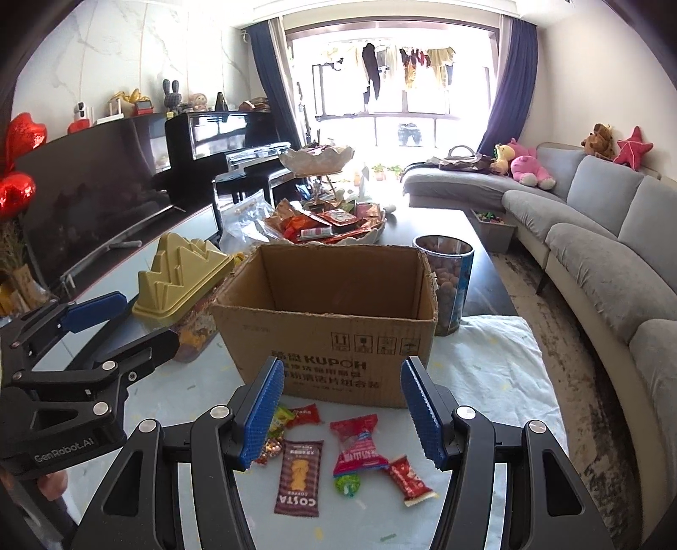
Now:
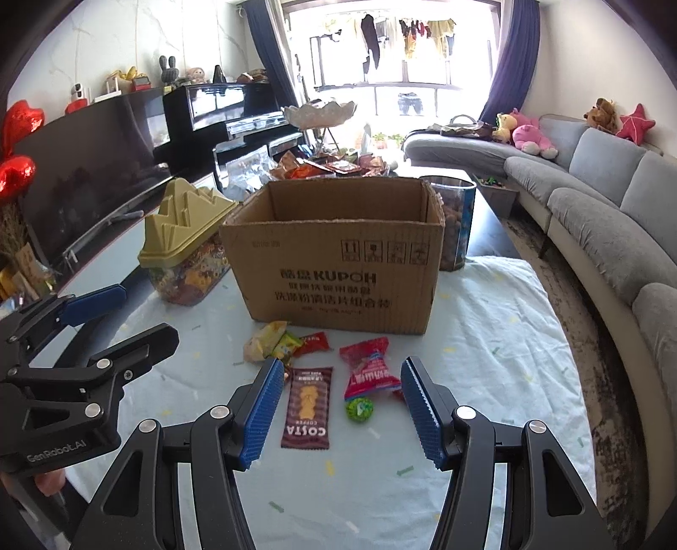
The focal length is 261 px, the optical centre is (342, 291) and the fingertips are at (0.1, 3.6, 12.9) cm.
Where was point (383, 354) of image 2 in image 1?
[372, 432]
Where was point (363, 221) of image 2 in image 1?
[353, 317]
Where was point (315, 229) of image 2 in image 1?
[305, 321]
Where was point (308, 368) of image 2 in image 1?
[300, 442]
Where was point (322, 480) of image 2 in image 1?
[311, 543]
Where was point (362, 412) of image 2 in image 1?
[349, 490]
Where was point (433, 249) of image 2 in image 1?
[425, 342]
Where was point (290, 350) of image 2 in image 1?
[282, 423]
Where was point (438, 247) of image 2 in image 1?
[429, 338]
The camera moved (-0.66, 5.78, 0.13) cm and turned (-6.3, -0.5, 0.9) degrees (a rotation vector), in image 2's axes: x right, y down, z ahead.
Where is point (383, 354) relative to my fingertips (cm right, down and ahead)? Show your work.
In image 1: (372, 432)
Lens distortion: too large to triangulate
Depth: about 27.3 cm
Right of the camera: about 4.4 cm
Down from the camera: about 6.8 cm
Offset = (right, down, depth) - fingertips = (4.4, 6.8, 27.3) - (0.1, 3.6, 12.9) = (4.3, 3.2, 14.4) cm
Between the fingers? no
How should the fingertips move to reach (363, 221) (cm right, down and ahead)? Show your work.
In image 1: (353, 317)
Lens distortion: small
Corrected for the turn = (353, 317) rotated by (6.3, 0.5, -0.9) degrees = (355, 288)
Shift in y = 288 - 221 = 67 px
Pixels from centre = 288 - 291 = -3 px
Depth = (focal length * move down - pixels from centre * move ahead) / shift = (261 * 5.78 - (-3) * 0.13) / 67 = (1508.58 - (-0.39)) / 67 = 1508.97 / 67 = 22.5 cm
Right of the camera: about 1.9 cm
Down from the camera: about -6.2 cm
Offset = (right, down, depth) - fingertips = (1.9, -6.2, 22.5) - (0.1, 3.6, 12.9) = (1.8, -9.8, 9.6) cm
Between the fingers? no
